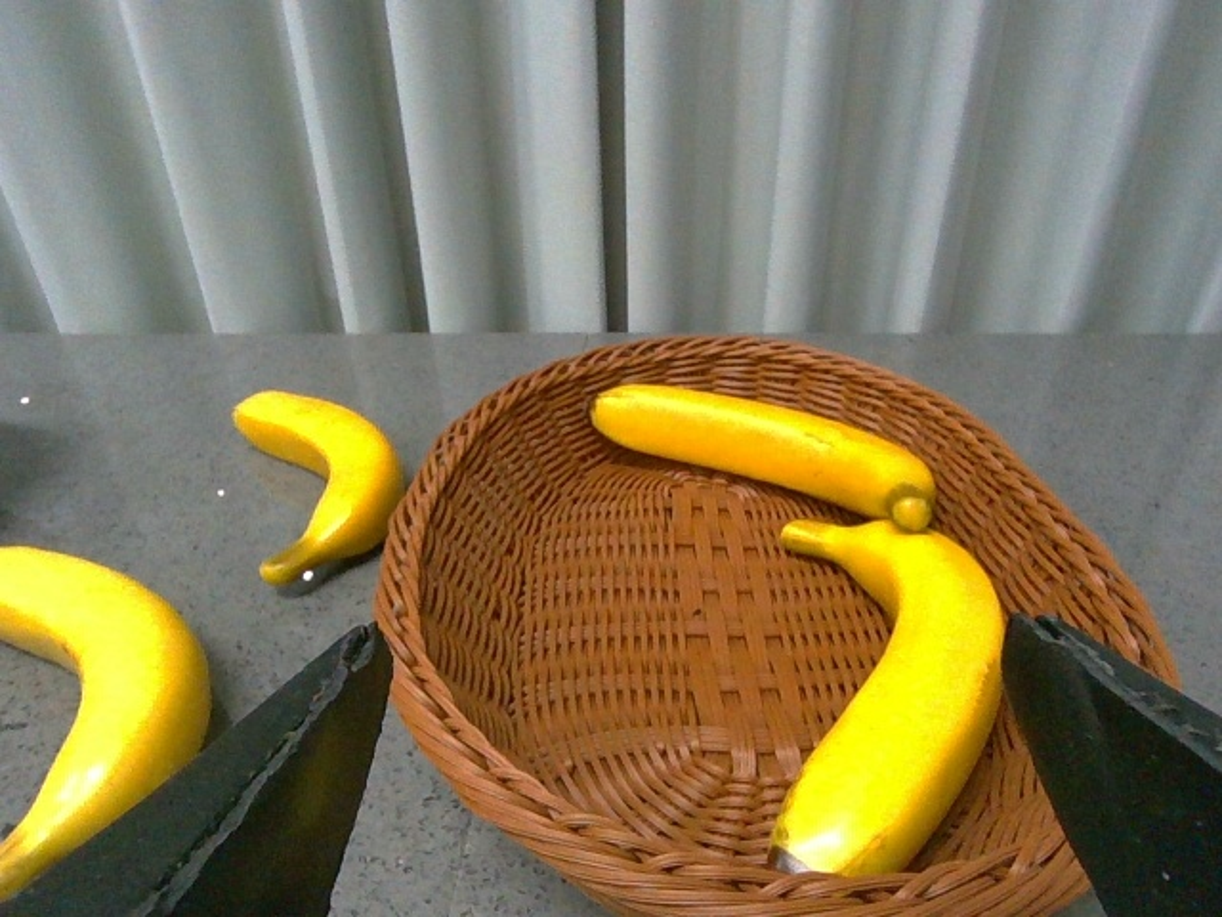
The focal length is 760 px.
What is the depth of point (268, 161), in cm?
61.5
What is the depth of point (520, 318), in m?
0.693
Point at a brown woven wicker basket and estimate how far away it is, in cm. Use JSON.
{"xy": [625, 669], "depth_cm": 29.5}
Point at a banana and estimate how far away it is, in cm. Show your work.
Position in the image: (821, 457)
Opposite edges: (756, 479), (777, 405)
Apparent size = √((777 - 756)² + (479 - 405)²) = 77 px
Physical size ≈ 3.9 cm
Depth = focal length · physical size / apparent size = 760 · 3.9 / 77 = 38.5 cm
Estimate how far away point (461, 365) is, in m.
0.596
